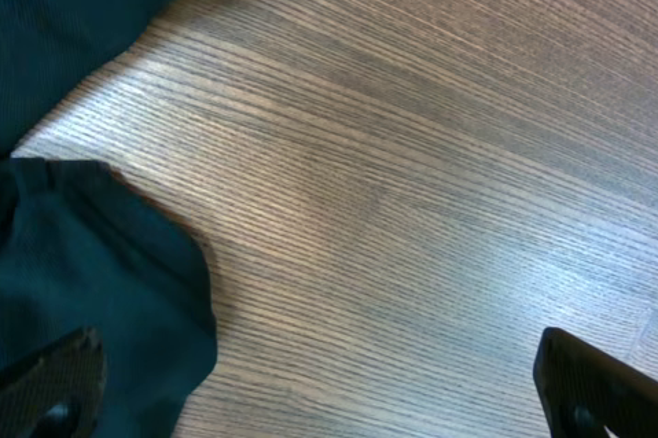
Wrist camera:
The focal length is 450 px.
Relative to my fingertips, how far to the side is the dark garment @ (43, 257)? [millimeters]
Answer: 87 mm left
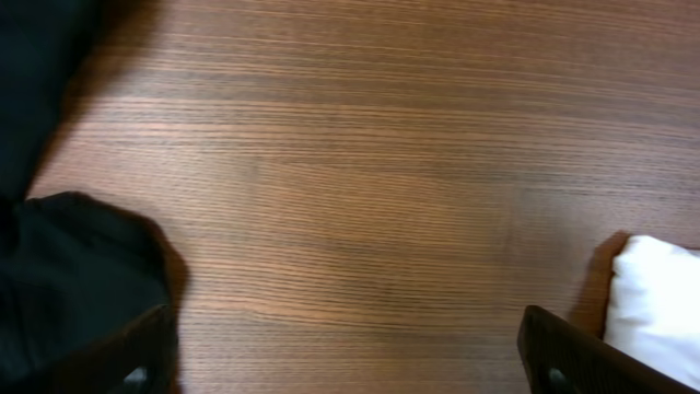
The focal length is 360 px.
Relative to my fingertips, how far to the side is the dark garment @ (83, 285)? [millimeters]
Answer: 145 mm left
